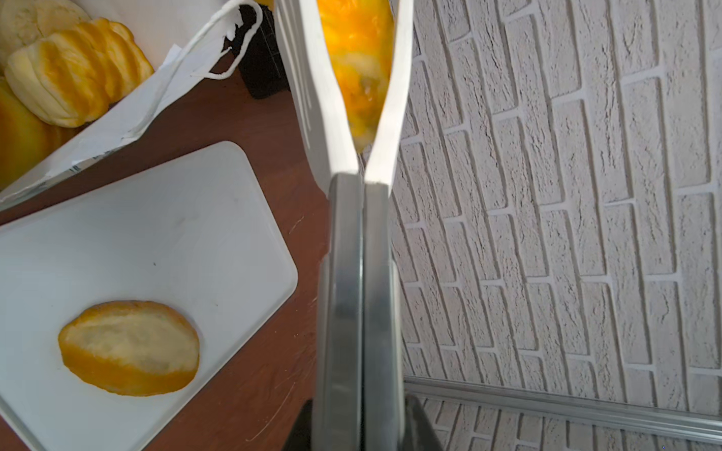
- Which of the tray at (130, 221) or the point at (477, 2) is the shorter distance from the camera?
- The tray at (130, 221).
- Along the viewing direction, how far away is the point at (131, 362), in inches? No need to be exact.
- 14 in.
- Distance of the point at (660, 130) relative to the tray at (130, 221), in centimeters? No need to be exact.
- 74 cm.
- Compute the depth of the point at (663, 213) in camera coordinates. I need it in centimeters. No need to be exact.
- 53 cm.
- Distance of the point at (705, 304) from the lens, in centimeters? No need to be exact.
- 55 cm.
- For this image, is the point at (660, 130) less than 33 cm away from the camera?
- Nope.
